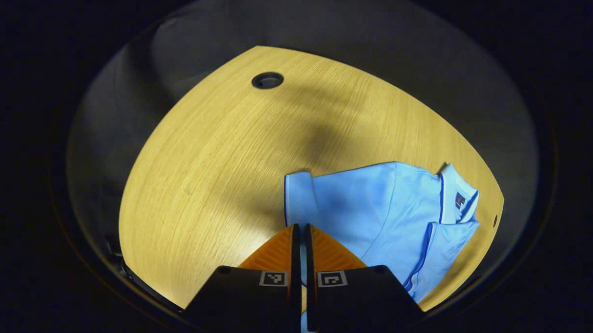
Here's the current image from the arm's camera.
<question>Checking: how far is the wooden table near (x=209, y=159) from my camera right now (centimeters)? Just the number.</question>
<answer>19</answer>
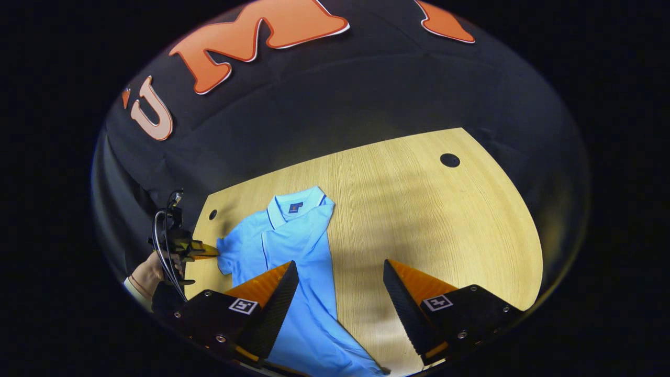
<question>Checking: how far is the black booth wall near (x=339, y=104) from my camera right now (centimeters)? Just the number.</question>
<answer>34</answer>
